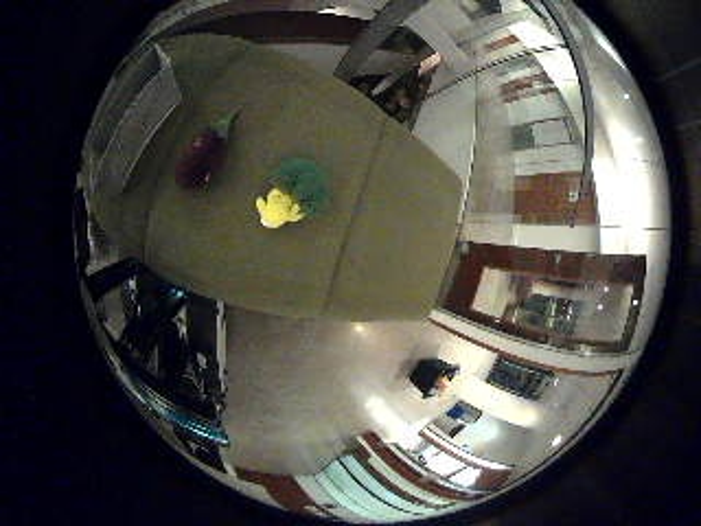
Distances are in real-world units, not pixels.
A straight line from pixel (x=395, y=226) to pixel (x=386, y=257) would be 0.113 meters long.
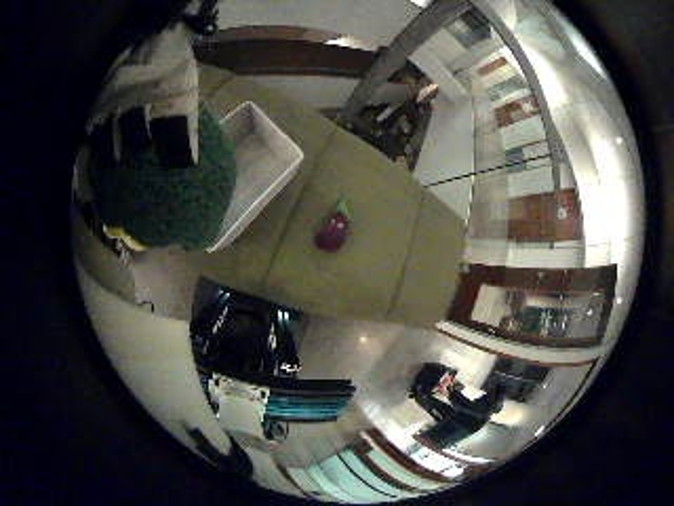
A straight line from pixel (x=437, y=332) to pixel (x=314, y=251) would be 1.980 meters long.
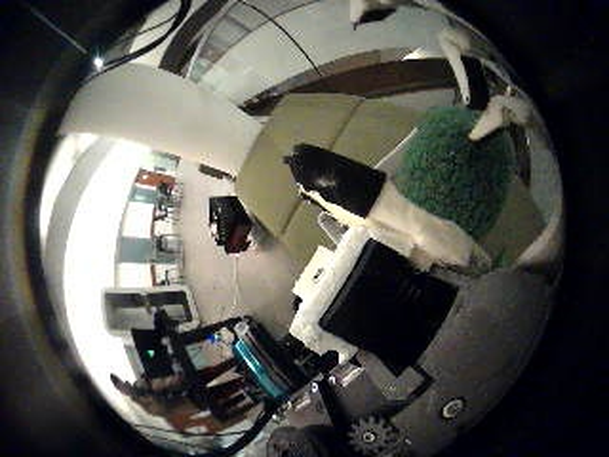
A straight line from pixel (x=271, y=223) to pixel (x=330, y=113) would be 0.587 meters long.
